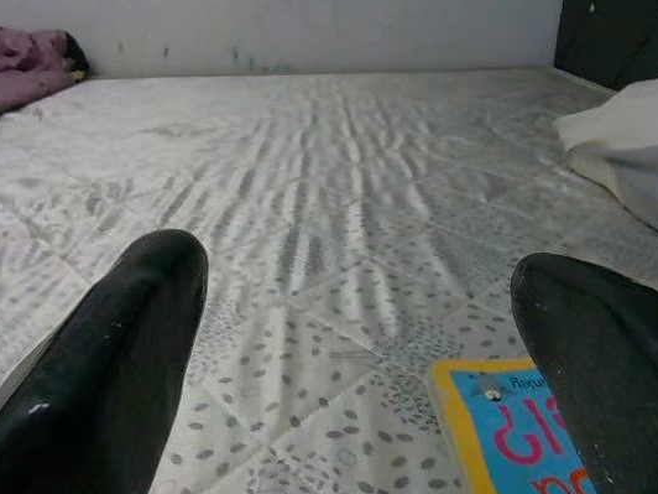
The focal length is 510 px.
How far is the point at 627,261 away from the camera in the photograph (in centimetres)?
46.0

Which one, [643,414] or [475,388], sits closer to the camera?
[643,414]

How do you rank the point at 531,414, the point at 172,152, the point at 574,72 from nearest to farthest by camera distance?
the point at 531,414
the point at 172,152
the point at 574,72

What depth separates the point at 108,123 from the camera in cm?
94.3

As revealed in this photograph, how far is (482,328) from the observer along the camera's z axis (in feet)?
1.22

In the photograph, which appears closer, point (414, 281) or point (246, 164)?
point (414, 281)

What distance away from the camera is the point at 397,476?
0.27 metres

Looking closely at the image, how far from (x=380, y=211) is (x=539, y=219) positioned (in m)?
0.17

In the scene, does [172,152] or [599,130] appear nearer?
[599,130]

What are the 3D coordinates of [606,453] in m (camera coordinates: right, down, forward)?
(0.042, 0.031, 0.076)

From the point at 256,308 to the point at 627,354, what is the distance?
34.5 centimetres

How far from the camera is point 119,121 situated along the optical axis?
94.1 centimetres

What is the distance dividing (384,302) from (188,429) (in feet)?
0.58

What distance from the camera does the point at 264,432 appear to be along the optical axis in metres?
0.29

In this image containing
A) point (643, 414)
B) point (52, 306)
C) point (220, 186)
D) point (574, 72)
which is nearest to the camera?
point (643, 414)

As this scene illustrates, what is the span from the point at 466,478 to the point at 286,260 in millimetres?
259

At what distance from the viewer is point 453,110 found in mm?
966

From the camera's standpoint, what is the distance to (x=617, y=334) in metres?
0.07

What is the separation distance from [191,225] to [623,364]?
500 mm

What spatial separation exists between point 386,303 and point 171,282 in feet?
1.08

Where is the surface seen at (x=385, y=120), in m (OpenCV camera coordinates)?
(0.102, -0.231, 0.910)

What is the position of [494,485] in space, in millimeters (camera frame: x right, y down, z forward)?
(82, 118, 250)

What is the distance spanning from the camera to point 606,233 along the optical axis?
0.51 m
